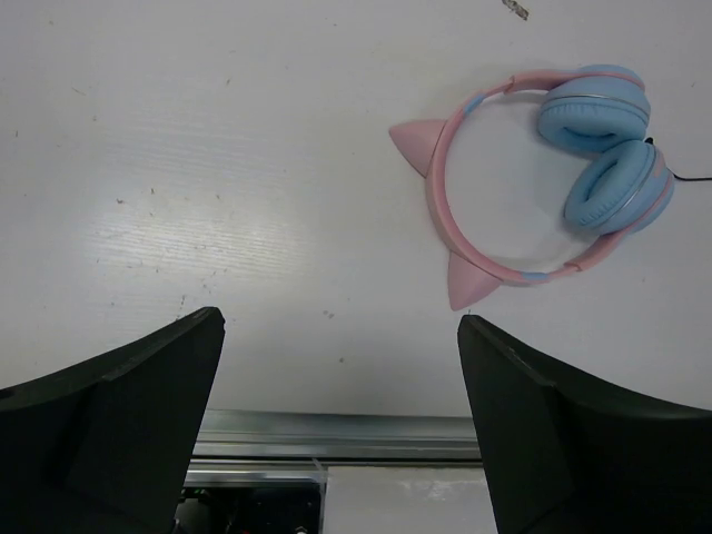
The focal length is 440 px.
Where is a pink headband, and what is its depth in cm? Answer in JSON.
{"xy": [475, 275], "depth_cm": 39.1}
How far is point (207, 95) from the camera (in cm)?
35.9
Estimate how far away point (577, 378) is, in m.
0.09
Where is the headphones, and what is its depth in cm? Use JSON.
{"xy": [596, 106], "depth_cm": 34.3}
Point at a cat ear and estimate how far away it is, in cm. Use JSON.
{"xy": [416, 138], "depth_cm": 38.9}
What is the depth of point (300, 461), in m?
0.37
